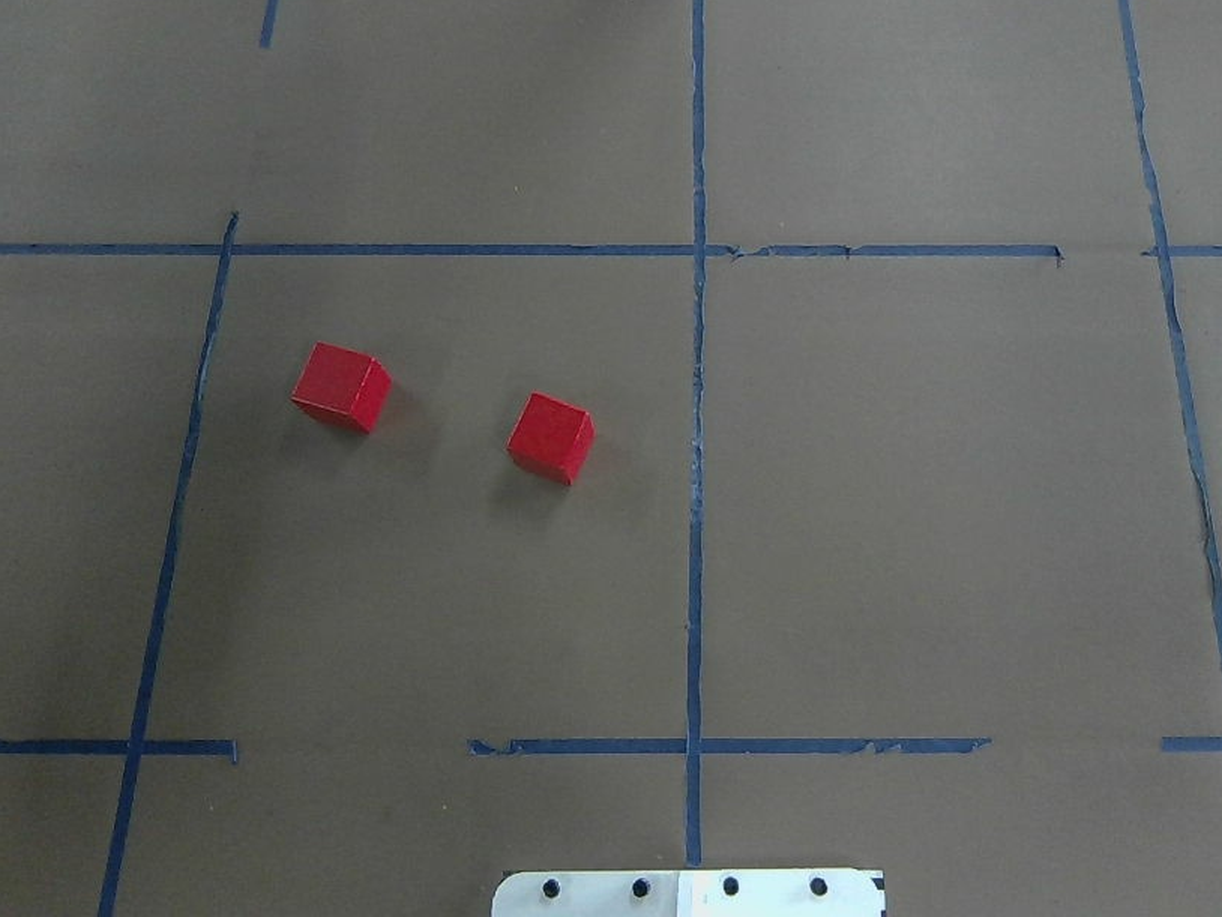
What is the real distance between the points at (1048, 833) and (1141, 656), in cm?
14.8
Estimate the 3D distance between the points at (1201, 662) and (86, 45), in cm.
109.5
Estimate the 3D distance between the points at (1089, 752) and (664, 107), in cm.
63.2
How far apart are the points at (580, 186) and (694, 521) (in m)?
0.32
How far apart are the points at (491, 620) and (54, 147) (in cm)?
58.7
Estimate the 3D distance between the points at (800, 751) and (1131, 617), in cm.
26.9
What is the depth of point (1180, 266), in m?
0.90
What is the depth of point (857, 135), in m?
0.94
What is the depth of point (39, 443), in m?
0.83
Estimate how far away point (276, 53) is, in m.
0.97
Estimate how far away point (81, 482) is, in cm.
82.2
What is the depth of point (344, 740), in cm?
75.7
